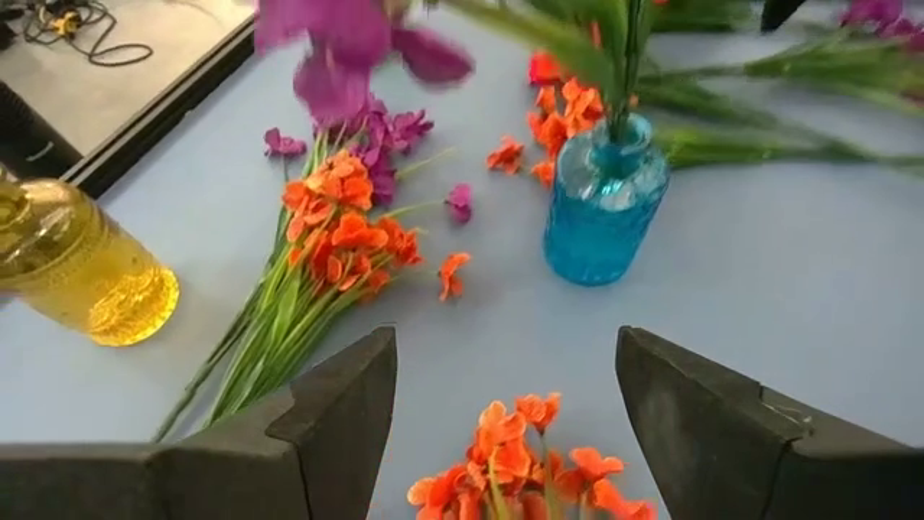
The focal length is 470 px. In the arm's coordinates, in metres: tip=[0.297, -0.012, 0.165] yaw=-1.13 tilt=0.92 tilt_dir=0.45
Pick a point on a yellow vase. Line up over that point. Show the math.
Yellow vase: pixel (72, 267)
Where the gripper would land: (491, 463)
Gap right in the picture: about -0.229 m
Gap up in the picture: about 0.093 m
Picture right, in the arm's axes = (cos(yaw), sin(yaw)) = (cos(-1.13), sin(-1.13)) = (0.427, -0.904)
Picture up, in the arm's axes = (-sin(yaw), cos(yaw)) = (0.904, 0.427)
Move = gap right * picture right + gap up * picture up = -0.229 * (0.427, -0.904) + 0.093 * (0.904, 0.427) = (-0.014, 0.247) m
Target = tip + move = (0.297, -0.012) + (-0.014, 0.247) = (0.283, 0.235) m
Distance to move = sqrt((-0.014)^2 + 0.247^2) = 0.247 m
Lined up to begin with (within 0.02 m)? 0.247 >= 0.02, so no
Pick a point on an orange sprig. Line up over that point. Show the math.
Orange sprig: pixel (504, 462)
Where the gripper would land: (491, 463)
Gap right in the picture: about 0.007 m
Gap up in the picture: about 0.000 m
Picture right, in the arm's axes = (cos(yaw), sin(yaw)) = (cos(-1.13), sin(-1.13)) = (0.427, -0.904)
Picture up, in the arm's axes = (-sin(yaw), cos(yaw)) = (0.904, 0.427)
Move = gap right * picture right + gap up * picture up = 0.007 * (0.427, -0.904) + 0.000 * (0.904, 0.427) = (0.003, -0.006) m
Target = tip + move = (0.297, -0.012) + (0.003, -0.006) = (0.300, -0.018) m
Distance to move = sqrt(0.003^2 + (-0.006)^2) = 0.007 m
Lined up to begin with (within 0.02 m)? 0.007 < 0.02, so yes
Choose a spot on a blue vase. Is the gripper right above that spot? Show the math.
Blue vase: pixel (604, 202)
Where the gripper would land: (491, 463)
Gap right in the picture: about 0.061 m
Gap up in the picture: about 0.120 m
Picture right, in the arm's axes = (cos(yaw), sin(yaw)) = (cos(-1.13), sin(-1.13)) = (0.427, -0.904)
Picture up, in the arm's axes = (-sin(yaw), cos(yaw)) = (0.904, 0.427)
Move = gap right * picture right + gap up * picture up = 0.061 * (0.427, -0.904) + 0.120 * (0.904, 0.427) = (0.135, -0.004) m
Target = tip + move = (0.297, -0.012) + (0.135, -0.004) = (0.432, -0.016) m
Distance to move = sqrt(0.135^2 + (-0.004)^2) = 0.135 m
Lined up (within 0.02 m)? 0.135 >= 0.02, so no
